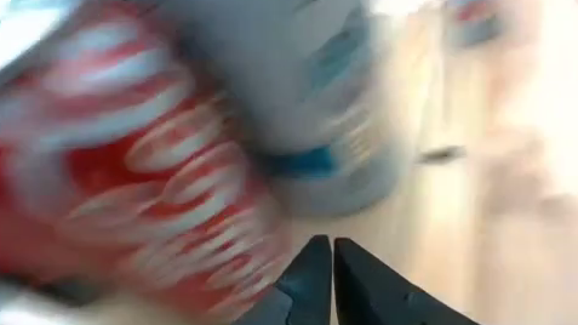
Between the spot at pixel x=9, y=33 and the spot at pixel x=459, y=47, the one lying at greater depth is the spot at pixel x=459, y=47.
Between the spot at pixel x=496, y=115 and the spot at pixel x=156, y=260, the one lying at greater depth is the spot at pixel x=496, y=115.
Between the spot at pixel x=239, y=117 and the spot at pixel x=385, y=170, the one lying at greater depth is the spot at pixel x=385, y=170.
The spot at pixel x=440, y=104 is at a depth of 37cm.
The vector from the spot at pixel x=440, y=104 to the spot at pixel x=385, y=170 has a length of 25cm.
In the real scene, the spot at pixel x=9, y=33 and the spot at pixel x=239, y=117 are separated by 6cm, point to point.
